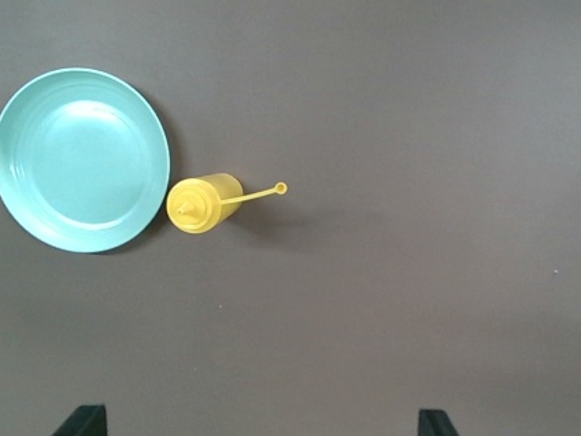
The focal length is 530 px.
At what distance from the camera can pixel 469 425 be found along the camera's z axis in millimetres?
609

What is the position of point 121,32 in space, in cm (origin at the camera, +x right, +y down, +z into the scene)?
(-18.5, -20.3, 58.6)

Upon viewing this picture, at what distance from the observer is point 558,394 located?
597mm

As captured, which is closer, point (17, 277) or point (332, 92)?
point (332, 92)

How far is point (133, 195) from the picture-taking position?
597 mm

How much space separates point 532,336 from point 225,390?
360mm

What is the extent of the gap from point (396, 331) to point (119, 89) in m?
0.406

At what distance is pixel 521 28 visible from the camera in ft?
1.827

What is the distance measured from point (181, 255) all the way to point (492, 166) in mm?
361

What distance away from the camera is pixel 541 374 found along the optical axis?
59.6 centimetres

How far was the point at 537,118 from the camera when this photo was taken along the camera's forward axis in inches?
22.26

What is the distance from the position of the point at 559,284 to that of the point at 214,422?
1.411ft

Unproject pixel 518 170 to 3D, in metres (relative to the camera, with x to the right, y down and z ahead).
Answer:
(0.249, -0.051, 0.573)

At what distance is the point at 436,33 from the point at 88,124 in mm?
392

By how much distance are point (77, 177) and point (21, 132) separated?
7.7cm

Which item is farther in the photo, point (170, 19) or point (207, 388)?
point (207, 388)

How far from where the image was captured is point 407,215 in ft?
1.922

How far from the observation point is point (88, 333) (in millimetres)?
628

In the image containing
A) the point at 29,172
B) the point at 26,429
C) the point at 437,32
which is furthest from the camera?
the point at 26,429

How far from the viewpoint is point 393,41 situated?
0.567 m

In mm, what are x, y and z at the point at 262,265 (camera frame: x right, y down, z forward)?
(-32, 54, 603)

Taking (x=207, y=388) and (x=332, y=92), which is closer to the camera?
(x=332, y=92)

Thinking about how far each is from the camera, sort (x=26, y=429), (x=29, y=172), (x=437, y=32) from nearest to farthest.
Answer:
(x=437, y=32), (x=29, y=172), (x=26, y=429)
